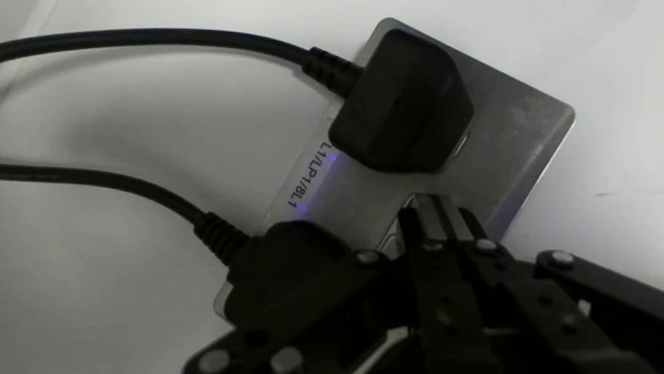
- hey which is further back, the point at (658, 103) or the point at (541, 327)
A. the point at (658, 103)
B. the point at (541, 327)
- A
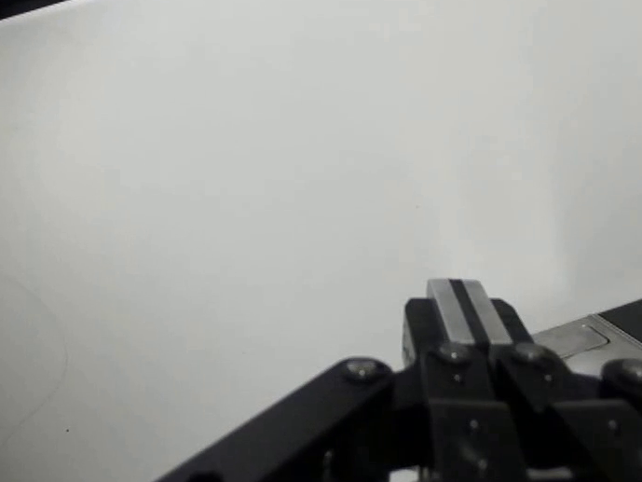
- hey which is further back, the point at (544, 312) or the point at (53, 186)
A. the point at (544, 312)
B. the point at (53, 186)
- A
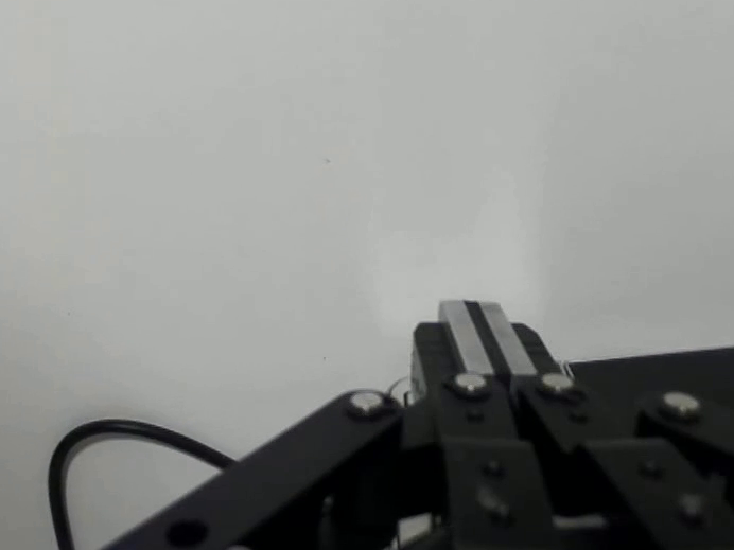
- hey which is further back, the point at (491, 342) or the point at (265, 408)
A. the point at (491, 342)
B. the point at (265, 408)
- B
